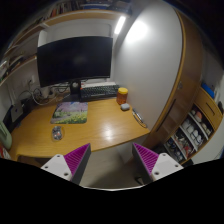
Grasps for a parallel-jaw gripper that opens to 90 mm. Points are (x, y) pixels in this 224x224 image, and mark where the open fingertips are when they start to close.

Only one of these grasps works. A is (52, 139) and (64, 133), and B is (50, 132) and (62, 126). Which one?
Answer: A

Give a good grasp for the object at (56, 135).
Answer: [[52, 137], [63, 129]]

